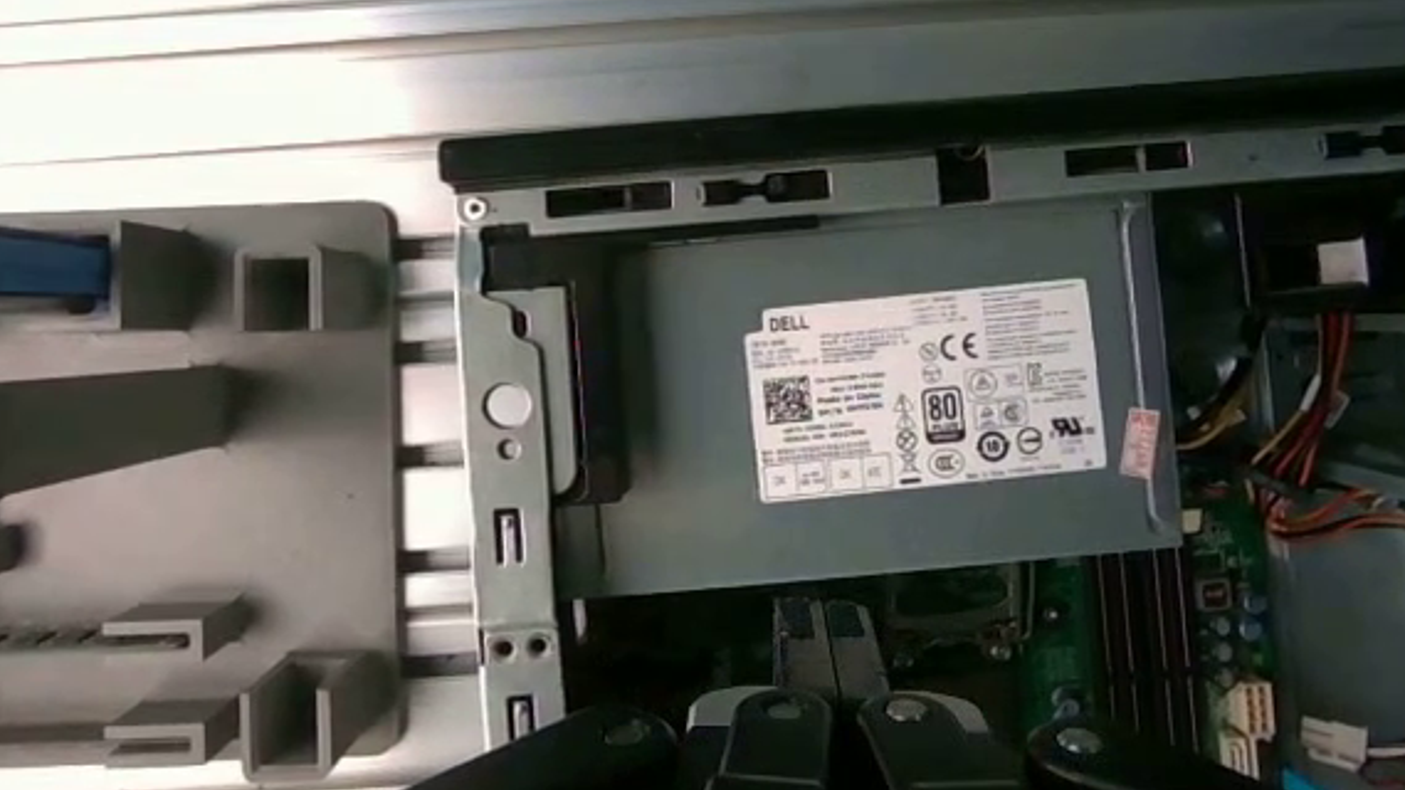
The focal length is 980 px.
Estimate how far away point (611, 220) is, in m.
0.208
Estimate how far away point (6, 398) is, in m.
0.246
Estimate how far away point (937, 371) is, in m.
0.217
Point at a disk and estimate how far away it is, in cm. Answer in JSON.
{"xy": [16, 267], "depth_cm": 28.9}
